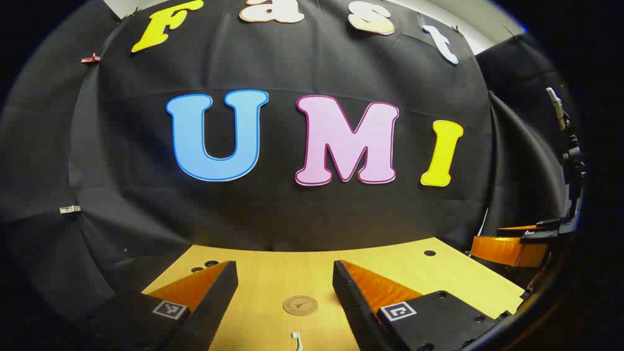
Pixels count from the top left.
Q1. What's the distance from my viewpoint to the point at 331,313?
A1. That's 38.6 cm.

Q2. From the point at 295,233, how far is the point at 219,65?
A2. Around 69.5 cm, point to point.

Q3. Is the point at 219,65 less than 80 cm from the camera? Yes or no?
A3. yes

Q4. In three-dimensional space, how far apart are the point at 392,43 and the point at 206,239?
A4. Estimated: 110.7 cm.

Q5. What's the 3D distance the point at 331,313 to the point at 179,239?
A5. Approximately 62.2 cm.

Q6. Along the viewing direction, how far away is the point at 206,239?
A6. 62.8 cm from the camera.

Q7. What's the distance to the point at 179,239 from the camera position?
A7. It's 60.8 cm away.

